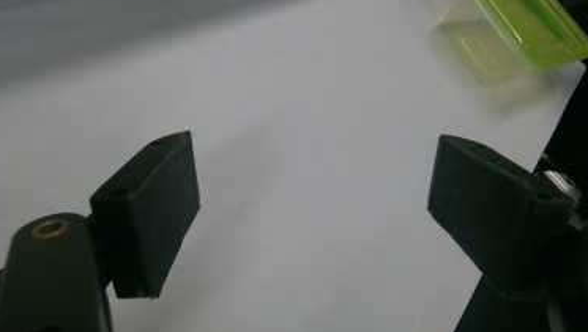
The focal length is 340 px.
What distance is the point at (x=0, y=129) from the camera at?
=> Approximately 13.9 centimetres
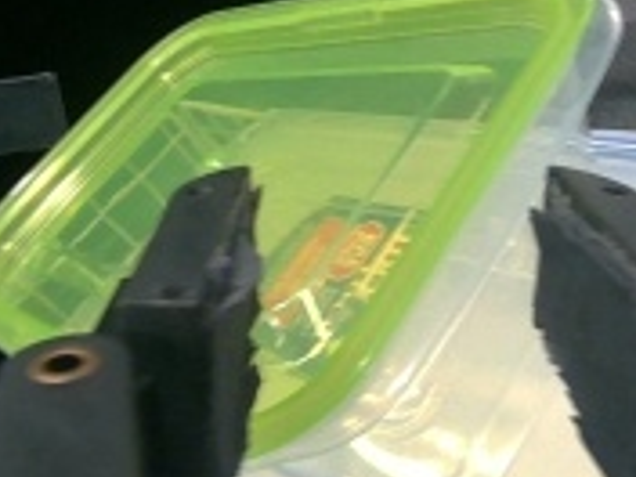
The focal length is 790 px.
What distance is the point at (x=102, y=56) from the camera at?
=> Approximately 122.0 centimetres
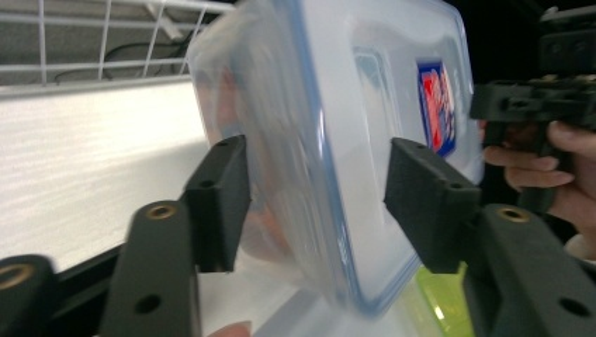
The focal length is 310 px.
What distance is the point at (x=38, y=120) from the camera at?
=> Approximately 14.2 centimetres
